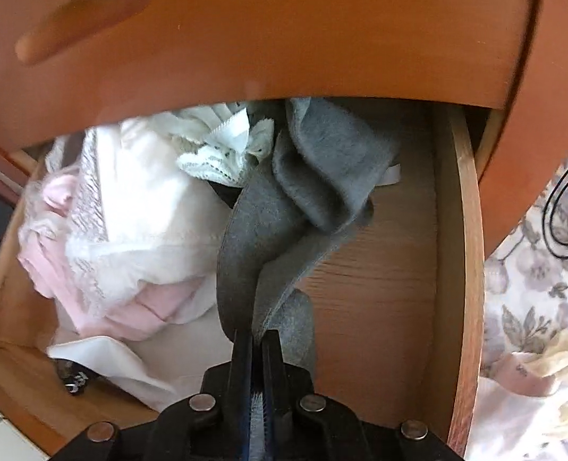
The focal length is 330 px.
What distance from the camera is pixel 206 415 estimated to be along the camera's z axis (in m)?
0.070

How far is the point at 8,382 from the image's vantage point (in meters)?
0.136

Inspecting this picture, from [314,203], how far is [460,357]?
10.1cm

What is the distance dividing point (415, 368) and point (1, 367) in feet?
0.916

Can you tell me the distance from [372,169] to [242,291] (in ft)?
0.318

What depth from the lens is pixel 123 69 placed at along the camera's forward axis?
13.6 cm

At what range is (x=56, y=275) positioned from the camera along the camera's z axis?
0.563 ft

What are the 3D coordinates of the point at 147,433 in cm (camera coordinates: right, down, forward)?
(-3.3, 5.1, 6.5)

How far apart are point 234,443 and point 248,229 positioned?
0.101 m

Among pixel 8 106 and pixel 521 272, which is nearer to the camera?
pixel 8 106

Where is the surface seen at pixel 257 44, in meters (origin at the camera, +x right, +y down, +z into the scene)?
(-0.009, -0.077, 0.119)

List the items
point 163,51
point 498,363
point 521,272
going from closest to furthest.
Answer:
point 163,51 < point 498,363 < point 521,272

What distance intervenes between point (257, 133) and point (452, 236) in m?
0.119

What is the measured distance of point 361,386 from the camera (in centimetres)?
17.8

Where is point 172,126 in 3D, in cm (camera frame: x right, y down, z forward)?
(-6.1, -5.9, 16.8)

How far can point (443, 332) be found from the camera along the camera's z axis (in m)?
0.158

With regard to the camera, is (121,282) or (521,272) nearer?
(121,282)

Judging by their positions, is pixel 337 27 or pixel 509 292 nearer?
pixel 337 27

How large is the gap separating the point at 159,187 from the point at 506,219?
0.233 meters

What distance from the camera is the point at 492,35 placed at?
8.8 cm

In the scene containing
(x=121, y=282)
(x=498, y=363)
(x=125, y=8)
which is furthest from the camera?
(x=498, y=363)

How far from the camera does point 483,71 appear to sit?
0.105 metres

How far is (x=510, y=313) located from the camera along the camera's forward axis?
316mm
